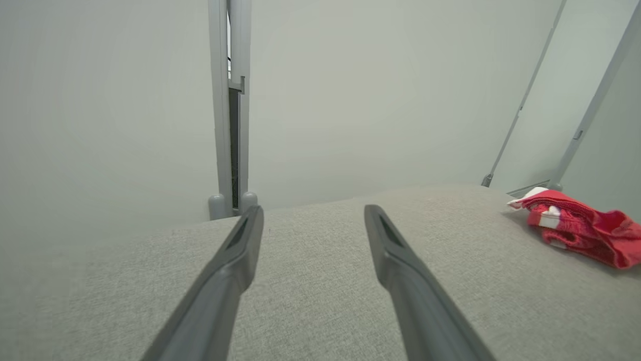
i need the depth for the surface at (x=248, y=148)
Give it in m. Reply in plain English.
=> The surface at (x=248, y=148) sits about 0.591 m away.
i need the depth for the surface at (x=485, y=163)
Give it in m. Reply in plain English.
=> The surface at (x=485, y=163) sits about 1.041 m away.
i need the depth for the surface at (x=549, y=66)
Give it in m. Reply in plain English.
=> The surface at (x=549, y=66) sits about 0.925 m away.
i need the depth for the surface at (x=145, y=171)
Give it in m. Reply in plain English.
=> The surface at (x=145, y=171) sits about 0.513 m away.
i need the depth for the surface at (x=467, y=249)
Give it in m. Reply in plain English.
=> The surface at (x=467, y=249) sits about 0.294 m away.
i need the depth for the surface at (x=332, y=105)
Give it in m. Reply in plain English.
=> The surface at (x=332, y=105) sits about 0.638 m away.
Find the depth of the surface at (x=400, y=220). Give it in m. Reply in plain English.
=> It's roughly 0.347 m from the lens.
